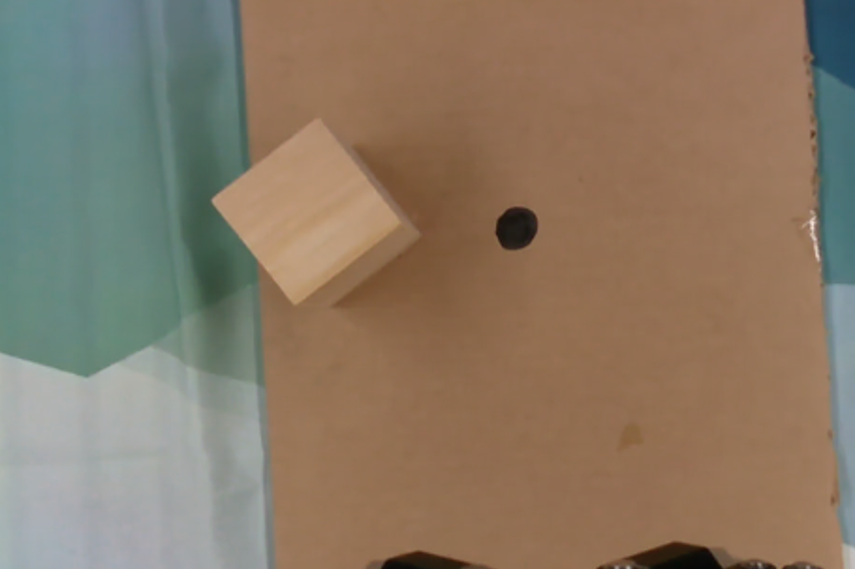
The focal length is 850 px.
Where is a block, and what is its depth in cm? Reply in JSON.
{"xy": [314, 211], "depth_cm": 37.1}
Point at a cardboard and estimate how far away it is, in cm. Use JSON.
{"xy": [547, 404], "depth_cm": 42.9}
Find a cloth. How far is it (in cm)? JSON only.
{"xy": [77, 179], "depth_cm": 43.1}
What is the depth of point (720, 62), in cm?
43.0
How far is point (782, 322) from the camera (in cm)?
43.2
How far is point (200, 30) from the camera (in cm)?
42.8
